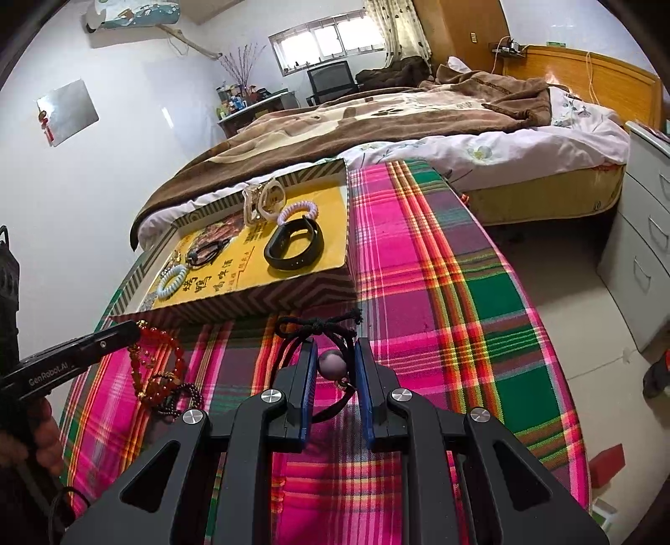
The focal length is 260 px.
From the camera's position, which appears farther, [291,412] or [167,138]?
[167,138]

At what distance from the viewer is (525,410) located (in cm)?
9.9

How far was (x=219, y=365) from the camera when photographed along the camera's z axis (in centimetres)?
18.8

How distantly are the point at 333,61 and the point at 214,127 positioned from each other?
139.0 cm

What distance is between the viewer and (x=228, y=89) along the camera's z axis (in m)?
2.06

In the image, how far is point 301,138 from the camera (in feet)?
2.79

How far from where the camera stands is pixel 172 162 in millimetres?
1551

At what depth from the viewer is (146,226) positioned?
0.72m

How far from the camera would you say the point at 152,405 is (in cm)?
16.7

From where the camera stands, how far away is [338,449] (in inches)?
4.78

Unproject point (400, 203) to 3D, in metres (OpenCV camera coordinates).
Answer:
(0.074, -0.086, 0.271)

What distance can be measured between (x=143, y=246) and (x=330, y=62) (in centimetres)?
252.0

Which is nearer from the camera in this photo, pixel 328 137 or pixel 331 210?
pixel 331 210

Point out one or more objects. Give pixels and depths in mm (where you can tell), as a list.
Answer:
- black cord tie (318, 325)
- mauve bead (333, 363): 110 mm

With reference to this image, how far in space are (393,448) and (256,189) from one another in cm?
31.8

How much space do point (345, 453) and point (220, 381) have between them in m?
0.11

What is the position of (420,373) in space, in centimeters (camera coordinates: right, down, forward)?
(5.2, 5.4, 14.0)

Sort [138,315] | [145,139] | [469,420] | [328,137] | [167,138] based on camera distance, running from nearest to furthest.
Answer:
[469,420], [138,315], [328,137], [145,139], [167,138]
